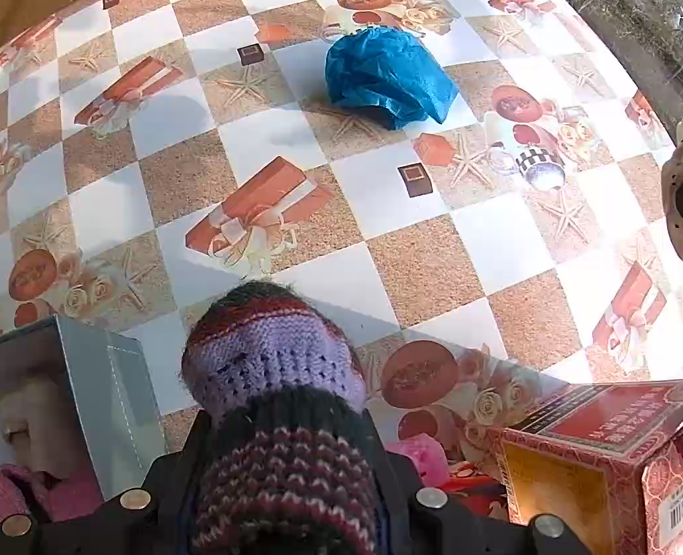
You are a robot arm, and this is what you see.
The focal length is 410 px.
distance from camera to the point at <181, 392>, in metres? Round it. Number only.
0.24

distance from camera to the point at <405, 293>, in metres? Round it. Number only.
0.27

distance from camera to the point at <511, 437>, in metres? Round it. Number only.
0.21

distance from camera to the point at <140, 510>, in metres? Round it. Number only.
0.06

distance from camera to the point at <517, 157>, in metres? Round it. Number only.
0.30

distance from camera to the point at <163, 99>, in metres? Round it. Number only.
0.29

